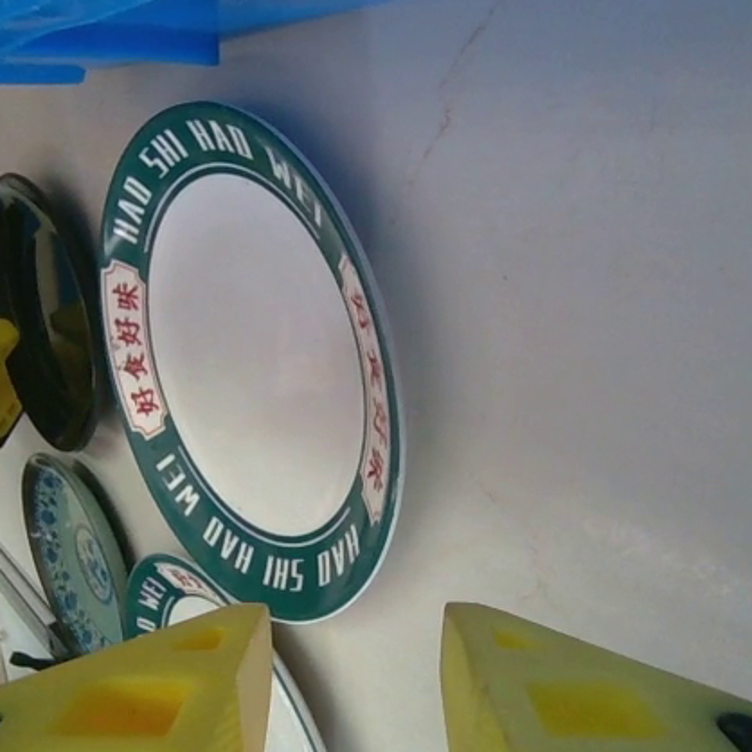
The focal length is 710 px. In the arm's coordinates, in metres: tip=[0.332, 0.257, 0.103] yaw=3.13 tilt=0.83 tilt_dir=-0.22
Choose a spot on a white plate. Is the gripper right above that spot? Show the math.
White plate: pixel (252, 358)
Where the gripper would land: (658, 456)
Gap right in the picture ~ -0.143 m
Gap up in the picture ~ -0.008 m, after correcting for the viewing angle (in raw pixels, the point is above the landing spot)
Picture right, in the arm's axes = (cos(yaw), sin(yaw)) = (cos(3.13), sin(3.13)) = (-1.000, 0.012)
Picture up, in the arm's axes = (-sin(yaw), cos(yaw)) = (-0.012, -1.000)
Move = gap right * picture right + gap up * picture up = -0.143 * (-1.000, 0.012) + (-0.008) * (-0.012, -1.000) = (0.143, 0.006) m
Target = tip + move = (0.332, 0.257) + (0.143, 0.006) = (0.475, 0.263) m
Distance to move = sqrt(0.143**2 + 0.006**2) = 0.143 m
Lined up (within 0.02 m)? 0.143 >= 0.02, so no
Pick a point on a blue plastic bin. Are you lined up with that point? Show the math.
Blue plastic bin: pixel (9, 17)
Where the gripper would land: (658, 456)
Gap right in the picture ~ -0.075 m
Gap up in the picture ~ 0.083 m
Picture right, in the arm's axes = (cos(yaw), sin(yaw)) = (cos(3.13), sin(3.13)) = (-1.000, 0.012)
Picture up, in the arm's axes = (-sin(yaw), cos(yaw)) = (-0.012, -1.000)
Move = gap right * picture right + gap up * picture up = -0.075 * (-1.000, 0.012) + 0.083 * (-0.012, -1.000) = (0.074, -0.084) m
Target = tip + move = (0.332, 0.257) + (0.074, -0.084) = (0.406, 0.173) m
Distance to move = sqrt(0.074**2 + (-0.084)**2) = 0.112 m
Lined up (within 0.02 m)? 0.112 >= 0.02, so no
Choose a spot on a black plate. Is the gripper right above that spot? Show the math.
Black plate: pixel (44, 304)
Where the gripper would land: (658, 456)
Gap right in the picture ~ -0.344 m
Gap up in the picture ~ -0.018 m, after correcting for the viewing angle (in raw pixels, the point is above the landing spot)
Picture right, in the arm's axes = (cos(yaw), sin(yaw)) = (cos(3.13), sin(3.13)) = (-1.000, 0.012)
Picture up, in the arm's axes = (-sin(yaw), cos(yaw)) = (-0.012, -1.000)
Move = gap right * picture right + gap up * picture up = -0.344 * (-1.000, 0.012) + (-0.018) * (-0.012, -1.000) = (0.344, 0.014) m
Target = tip + move = (0.332, 0.257) + (0.344, 0.014) = (0.676, 0.271) m
Distance to move = sqrt(0.344**2 + 0.014**2) = 0.344 m
Lined up (within 0.02 m)? 0.344 >= 0.02, so no
